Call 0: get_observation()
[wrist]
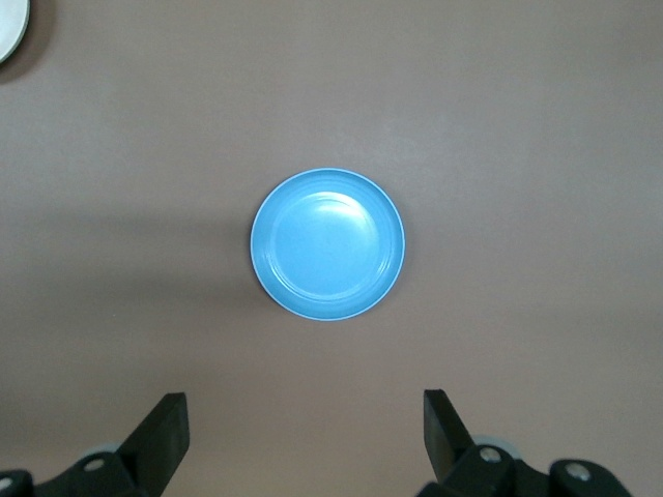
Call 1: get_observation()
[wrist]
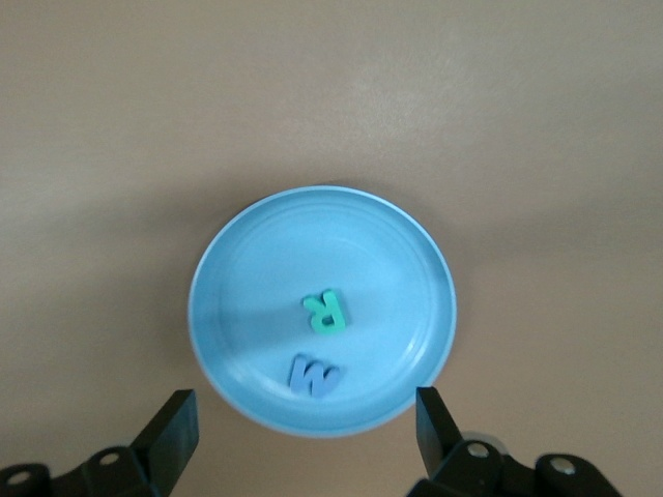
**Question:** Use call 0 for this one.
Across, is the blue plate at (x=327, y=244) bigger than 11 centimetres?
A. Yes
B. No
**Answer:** A.

